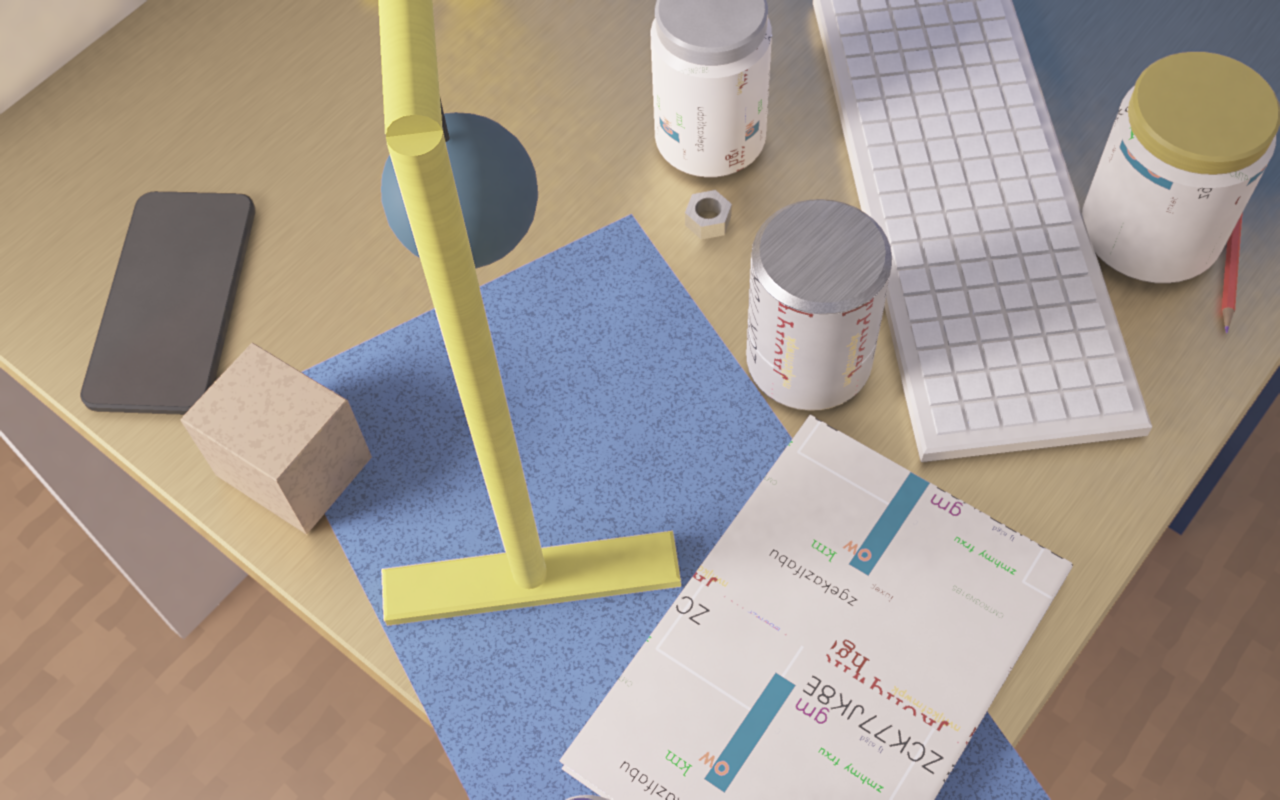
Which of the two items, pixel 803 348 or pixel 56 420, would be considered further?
pixel 56 420

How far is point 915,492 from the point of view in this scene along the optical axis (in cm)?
79.4

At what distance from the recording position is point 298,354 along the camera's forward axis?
0.873m

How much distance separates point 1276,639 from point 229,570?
43.48 inches

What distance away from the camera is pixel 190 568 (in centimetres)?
148.5

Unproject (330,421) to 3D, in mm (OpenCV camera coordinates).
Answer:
(-165, 11, 772)

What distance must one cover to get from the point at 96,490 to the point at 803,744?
802 millimetres

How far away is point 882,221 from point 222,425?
1.339 feet

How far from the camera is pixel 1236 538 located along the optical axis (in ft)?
5.131

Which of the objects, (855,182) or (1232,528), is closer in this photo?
(855,182)

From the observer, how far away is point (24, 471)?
5.451 feet

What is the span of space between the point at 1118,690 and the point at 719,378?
834 mm

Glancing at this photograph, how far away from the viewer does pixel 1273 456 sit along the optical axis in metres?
1.611

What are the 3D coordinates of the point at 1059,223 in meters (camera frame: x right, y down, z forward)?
(0.255, -0.107, 0.880)

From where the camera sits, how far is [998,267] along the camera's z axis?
865mm

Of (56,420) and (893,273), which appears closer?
(893,273)

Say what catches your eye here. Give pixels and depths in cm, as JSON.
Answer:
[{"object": "phone", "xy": [169, 303], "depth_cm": 88.5}]

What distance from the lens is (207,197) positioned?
3.034 feet
